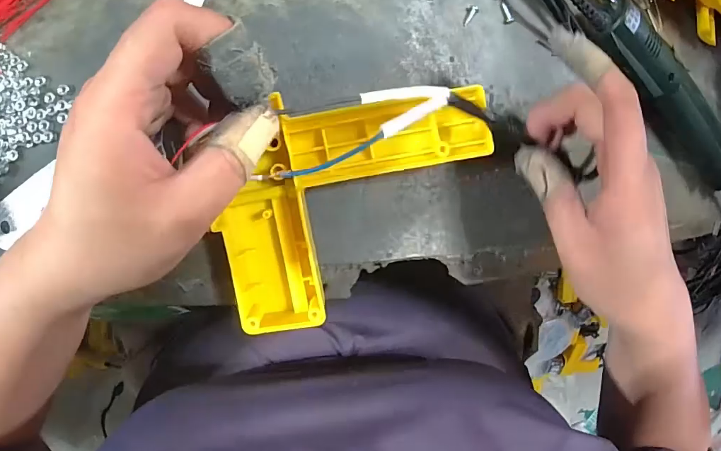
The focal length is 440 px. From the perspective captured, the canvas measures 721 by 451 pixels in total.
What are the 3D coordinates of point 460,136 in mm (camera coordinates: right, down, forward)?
(52, -43, 213)

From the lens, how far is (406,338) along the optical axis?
282mm

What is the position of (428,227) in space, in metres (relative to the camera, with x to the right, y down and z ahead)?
(0.039, 0.001, 0.250)

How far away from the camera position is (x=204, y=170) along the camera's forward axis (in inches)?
5.51

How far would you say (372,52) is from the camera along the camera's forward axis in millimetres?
230

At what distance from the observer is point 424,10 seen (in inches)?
9.06

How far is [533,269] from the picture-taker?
272 millimetres

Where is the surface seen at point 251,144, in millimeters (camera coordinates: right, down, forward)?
(-38, -29, 150)

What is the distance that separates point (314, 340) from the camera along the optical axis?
0.279 metres

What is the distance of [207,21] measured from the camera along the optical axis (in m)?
0.119

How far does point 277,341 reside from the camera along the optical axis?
0.281 m

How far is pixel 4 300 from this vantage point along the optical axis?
0.140 metres
